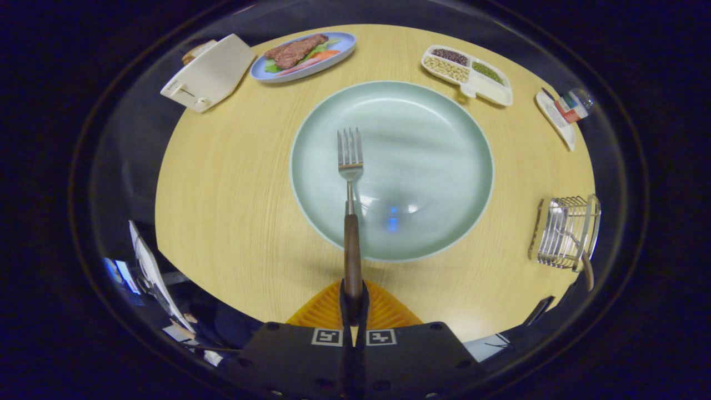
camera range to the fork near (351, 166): 0.175 m.
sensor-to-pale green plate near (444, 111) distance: 0.163 m.
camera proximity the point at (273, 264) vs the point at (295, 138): The point at (295, 138).
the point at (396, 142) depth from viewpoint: 0.176 m.
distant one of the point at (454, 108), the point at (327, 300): The point at (454, 108).
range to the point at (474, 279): 0.162 m.
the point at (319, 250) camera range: 0.182 m.
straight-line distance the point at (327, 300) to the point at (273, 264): 0.119 m.
